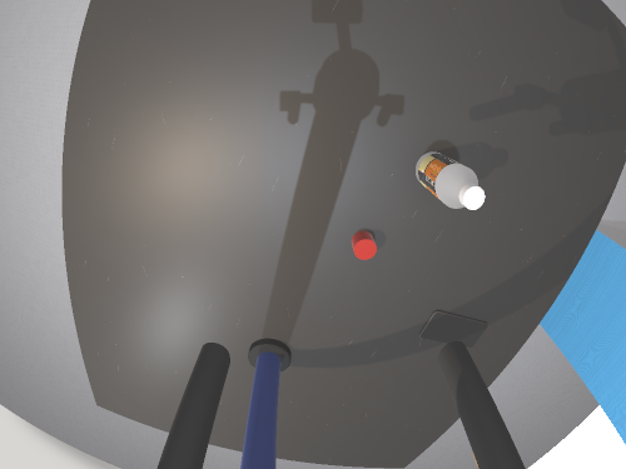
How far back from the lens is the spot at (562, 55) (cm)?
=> 37.8
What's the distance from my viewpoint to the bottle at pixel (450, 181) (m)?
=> 0.368
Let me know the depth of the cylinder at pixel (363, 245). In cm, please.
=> 49.4
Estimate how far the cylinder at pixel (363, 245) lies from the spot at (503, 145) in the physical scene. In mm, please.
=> 297
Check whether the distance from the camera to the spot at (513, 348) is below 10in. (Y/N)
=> N
